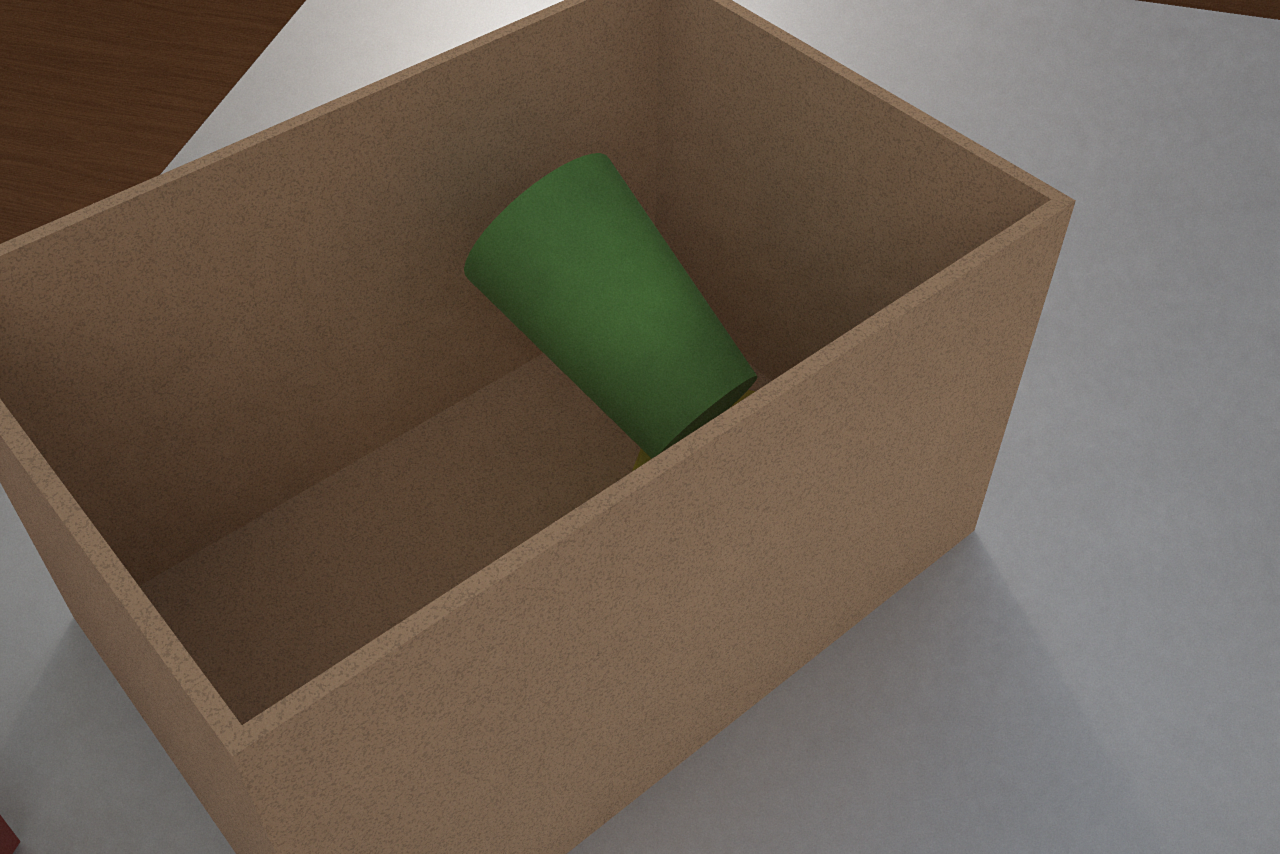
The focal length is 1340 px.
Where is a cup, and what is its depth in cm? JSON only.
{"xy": [610, 303], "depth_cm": 46.2}
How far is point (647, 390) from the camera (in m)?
0.464
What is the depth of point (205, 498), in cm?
52.3
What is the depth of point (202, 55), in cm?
210.3
